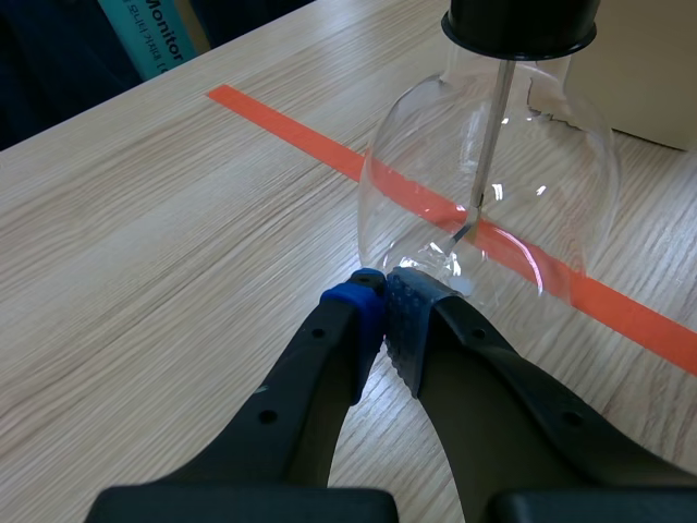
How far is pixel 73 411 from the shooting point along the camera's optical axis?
182mm

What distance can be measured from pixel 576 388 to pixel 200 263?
18.6cm

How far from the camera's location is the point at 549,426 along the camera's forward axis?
0.214 ft

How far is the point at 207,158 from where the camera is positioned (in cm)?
28.4

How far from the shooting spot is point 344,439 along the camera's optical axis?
0.537ft

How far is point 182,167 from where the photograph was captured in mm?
281

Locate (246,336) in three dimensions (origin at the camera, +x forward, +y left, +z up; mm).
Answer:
(197, 49, -30)

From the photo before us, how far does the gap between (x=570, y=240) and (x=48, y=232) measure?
29.4 cm

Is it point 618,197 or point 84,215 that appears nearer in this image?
point 618,197

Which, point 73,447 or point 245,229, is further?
point 245,229

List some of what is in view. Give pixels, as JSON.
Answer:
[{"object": "flask", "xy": [490, 184]}]

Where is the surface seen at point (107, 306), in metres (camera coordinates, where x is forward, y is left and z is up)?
(0.215, 0.124, -0.018)

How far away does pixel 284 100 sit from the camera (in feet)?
1.052

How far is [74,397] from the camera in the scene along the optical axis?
18.6 cm

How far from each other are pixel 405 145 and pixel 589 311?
0.375 feet

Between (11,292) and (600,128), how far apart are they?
348 mm

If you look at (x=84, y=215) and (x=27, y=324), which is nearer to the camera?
(x=27, y=324)

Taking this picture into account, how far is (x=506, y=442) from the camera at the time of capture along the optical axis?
7.5 centimetres
